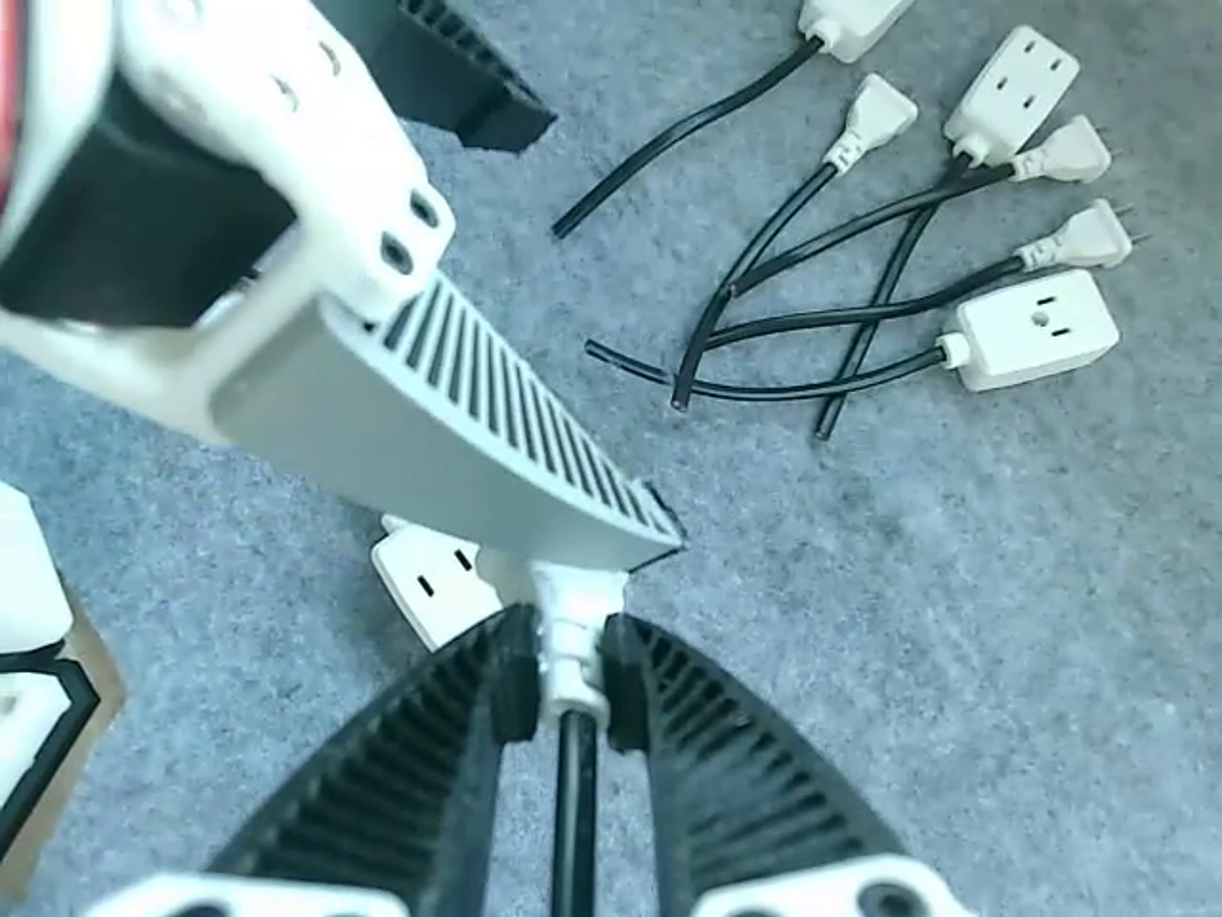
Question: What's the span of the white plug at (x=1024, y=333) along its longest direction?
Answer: 2.2 inches

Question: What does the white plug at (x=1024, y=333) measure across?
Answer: 1.2 inches

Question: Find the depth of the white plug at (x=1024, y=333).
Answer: 11.2 inches

